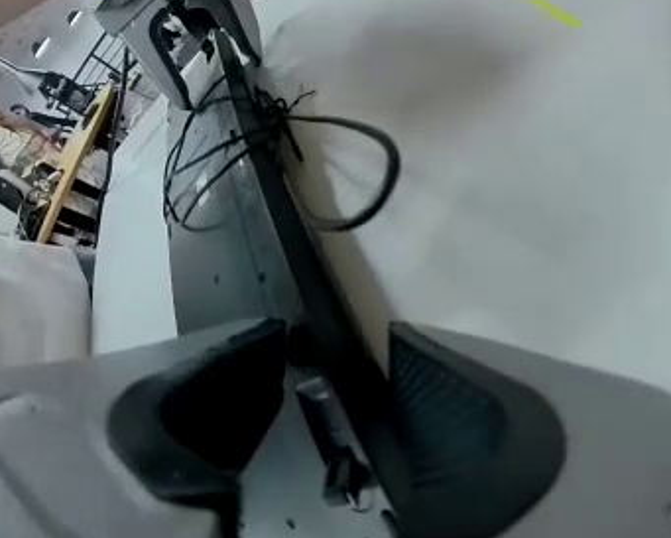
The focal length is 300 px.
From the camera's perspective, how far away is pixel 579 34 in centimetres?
9.7

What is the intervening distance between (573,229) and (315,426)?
0.428 ft

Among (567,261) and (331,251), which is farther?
(331,251)

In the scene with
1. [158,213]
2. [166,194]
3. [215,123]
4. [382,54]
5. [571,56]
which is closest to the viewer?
[571,56]

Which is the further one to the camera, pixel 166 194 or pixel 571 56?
pixel 166 194

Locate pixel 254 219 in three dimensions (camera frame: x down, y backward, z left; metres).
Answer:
(-0.024, -0.147, 0.041)

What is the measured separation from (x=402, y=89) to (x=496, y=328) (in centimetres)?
13.9

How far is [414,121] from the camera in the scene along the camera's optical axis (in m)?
0.15

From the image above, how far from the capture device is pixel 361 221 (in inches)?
6.15

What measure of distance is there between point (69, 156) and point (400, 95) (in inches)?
60.79

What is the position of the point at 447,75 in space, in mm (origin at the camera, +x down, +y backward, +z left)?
(-106, -138, -67)

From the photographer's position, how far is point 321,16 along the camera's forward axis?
0.21m

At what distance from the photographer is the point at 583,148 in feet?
0.33

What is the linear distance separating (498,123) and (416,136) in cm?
4.4

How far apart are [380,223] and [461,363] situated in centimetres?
8.6

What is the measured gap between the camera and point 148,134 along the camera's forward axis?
37.5cm

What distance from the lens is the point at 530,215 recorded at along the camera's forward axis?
11.2cm

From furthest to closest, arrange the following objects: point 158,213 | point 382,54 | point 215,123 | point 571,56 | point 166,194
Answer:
point 158,213 → point 166,194 → point 215,123 → point 382,54 → point 571,56

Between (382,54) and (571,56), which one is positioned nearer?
(571,56)

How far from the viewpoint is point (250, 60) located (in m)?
0.23

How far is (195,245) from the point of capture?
17.9 cm

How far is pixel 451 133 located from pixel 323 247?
0.09 meters

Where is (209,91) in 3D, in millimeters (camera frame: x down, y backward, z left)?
(-147, -212, 112)
